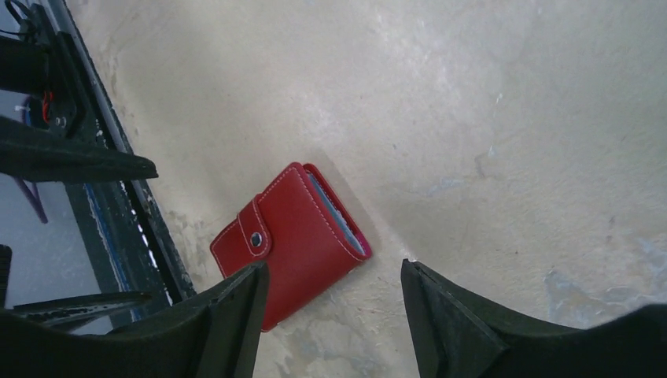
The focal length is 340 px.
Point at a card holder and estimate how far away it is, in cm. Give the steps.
Location: (292, 230)
Endpoints: (253, 199), (321, 292)
Size in the image = √((321 - 253)² + (292 - 199)²) = 115 px
Physical size ≈ 7.6 cm
Distance = focal length × physical size / size in the image = 340 × 7.6 / 115 = 22.5 cm
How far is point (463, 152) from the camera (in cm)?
17.9
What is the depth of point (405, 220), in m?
0.198
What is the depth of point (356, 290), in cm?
21.7
